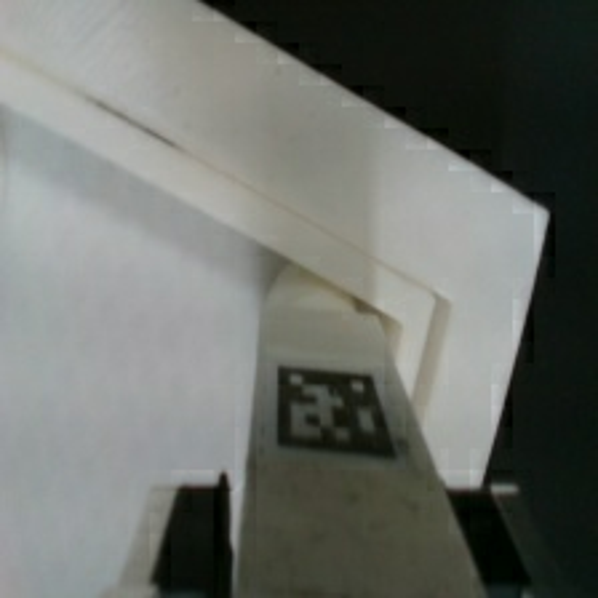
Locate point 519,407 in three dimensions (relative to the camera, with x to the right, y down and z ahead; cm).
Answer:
(7.5, 2.2, 14.7)

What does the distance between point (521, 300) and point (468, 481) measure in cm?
3.2

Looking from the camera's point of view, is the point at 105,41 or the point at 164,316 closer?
the point at 105,41

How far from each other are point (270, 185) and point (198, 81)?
22mm

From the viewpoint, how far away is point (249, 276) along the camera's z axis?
137 millimetres

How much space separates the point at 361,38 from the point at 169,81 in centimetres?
5.8

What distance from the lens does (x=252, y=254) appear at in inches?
5.36

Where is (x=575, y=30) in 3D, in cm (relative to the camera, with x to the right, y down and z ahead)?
(8.3, -4.5, 12.9)

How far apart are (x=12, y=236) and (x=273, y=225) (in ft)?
0.288

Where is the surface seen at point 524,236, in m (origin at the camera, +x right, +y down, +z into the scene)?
(0.057, -0.008, 0.110)

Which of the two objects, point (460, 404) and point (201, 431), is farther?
point (201, 431)

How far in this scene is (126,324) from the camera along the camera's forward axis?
0.455 feet

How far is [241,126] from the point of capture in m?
0.104

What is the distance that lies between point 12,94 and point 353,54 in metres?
0.092

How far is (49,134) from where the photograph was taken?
128mm

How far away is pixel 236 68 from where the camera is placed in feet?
0.332

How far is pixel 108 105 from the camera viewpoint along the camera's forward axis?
10.3 centimetres

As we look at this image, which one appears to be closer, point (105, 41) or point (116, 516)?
point (105, 41)

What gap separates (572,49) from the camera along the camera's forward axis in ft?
0.426

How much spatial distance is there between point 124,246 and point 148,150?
0.037 m

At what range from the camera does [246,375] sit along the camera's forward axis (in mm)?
142
